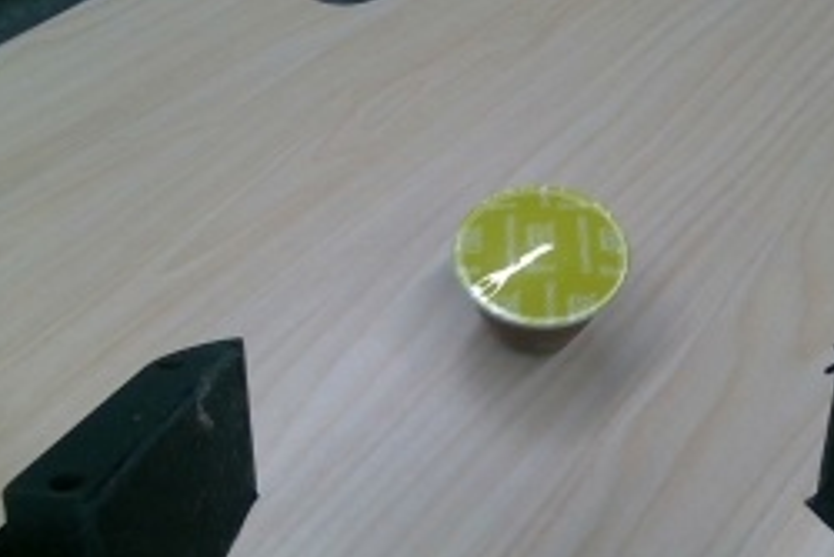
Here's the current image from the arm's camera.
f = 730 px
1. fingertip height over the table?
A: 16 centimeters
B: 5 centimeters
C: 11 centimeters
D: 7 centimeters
C: 11 centimeters
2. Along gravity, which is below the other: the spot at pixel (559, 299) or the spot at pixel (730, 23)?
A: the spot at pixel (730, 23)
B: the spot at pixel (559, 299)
A: the spot at pixel (730, 23)
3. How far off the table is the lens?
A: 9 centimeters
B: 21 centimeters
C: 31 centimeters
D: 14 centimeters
B: 21 centimeters
